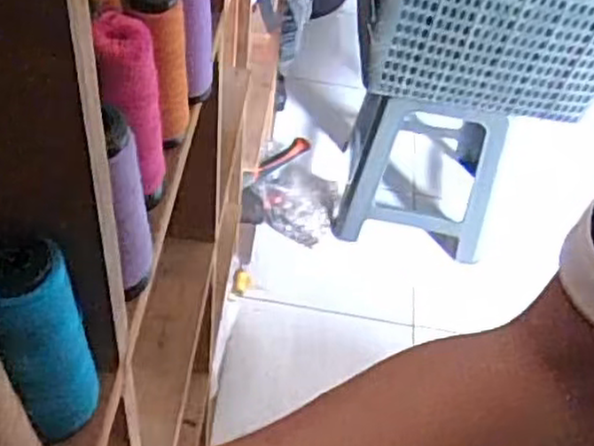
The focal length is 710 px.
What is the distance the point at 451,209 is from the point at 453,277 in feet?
0.670

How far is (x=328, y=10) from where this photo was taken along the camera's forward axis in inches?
84.68

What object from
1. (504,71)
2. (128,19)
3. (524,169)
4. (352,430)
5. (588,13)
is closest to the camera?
(352,430)

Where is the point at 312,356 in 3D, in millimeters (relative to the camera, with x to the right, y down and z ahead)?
(32, 275, 1507)

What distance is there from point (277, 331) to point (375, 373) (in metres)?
1.223

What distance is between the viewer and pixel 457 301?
1.698m

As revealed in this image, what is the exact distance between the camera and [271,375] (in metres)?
1.459

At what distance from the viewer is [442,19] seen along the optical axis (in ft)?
3.886

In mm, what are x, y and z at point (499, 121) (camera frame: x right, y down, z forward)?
(387, -195, 1351)

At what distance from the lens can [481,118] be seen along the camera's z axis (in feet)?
4.437

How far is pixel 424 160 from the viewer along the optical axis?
5.886ft

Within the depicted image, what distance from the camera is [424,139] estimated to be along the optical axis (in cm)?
181.0

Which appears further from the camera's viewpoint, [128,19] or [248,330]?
[248,330]

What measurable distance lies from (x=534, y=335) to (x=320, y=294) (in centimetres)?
128.4

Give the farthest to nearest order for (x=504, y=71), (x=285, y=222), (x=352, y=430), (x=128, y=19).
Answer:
(x=285, y=222), (x=504, y=71), (x=128, y=19), (x=352, y=430)

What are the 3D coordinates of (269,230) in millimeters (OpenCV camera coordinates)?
(-64, 17, 1636)

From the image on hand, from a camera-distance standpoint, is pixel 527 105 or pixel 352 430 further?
pixel 527 105

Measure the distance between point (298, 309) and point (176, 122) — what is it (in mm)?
1126

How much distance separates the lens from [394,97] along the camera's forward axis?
134.5 cm

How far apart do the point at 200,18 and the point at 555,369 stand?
30.4cm

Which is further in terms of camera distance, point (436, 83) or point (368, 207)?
point (368, 207)

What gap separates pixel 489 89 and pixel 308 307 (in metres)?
0.607

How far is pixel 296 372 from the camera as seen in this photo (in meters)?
1.476
